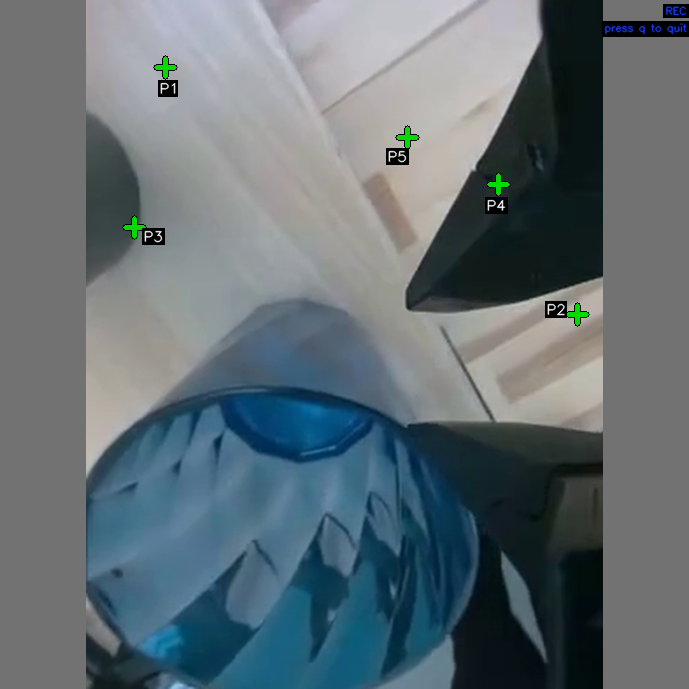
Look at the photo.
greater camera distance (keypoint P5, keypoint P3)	keypoint P5
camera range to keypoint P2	14.6 inches
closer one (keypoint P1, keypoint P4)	keypoint P4
